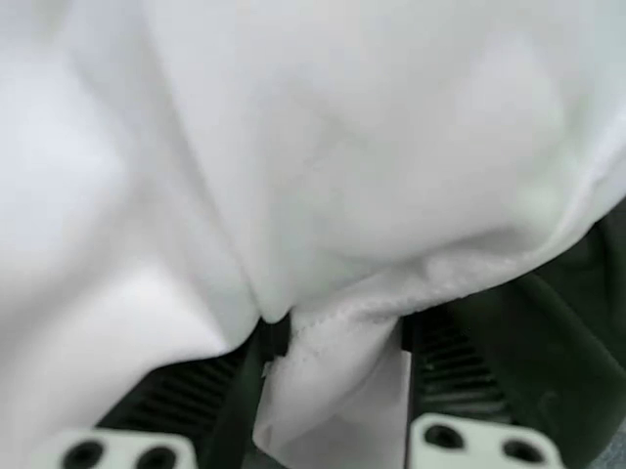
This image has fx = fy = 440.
Q: How far is it from pixel (473, 388) over to pixel (417, 362)?
(A) 0.9 inches
(B) 0.5 inches
(C) 3.3 inches
(D) 1.7 inches
A: (B) 0.5 inches
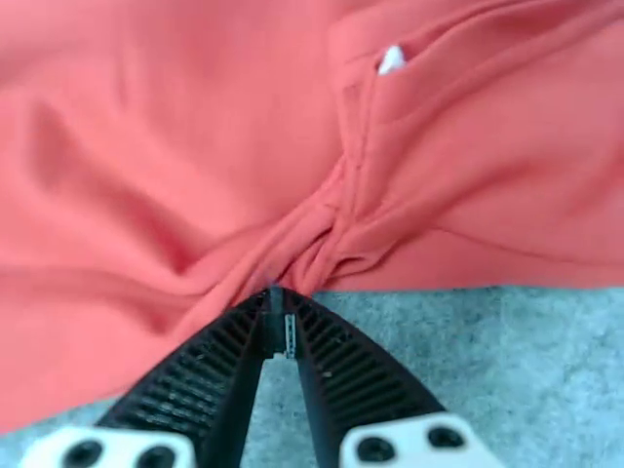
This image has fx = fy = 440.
Q: How far is it from the red shirt seen at (196, 146) over to pixel (540, 421)?
(A) 1.7 inches
(B) 10.1 inches
(C) 5.6 inches
(D) 3.1 inches
A: (C) 5.6 inches
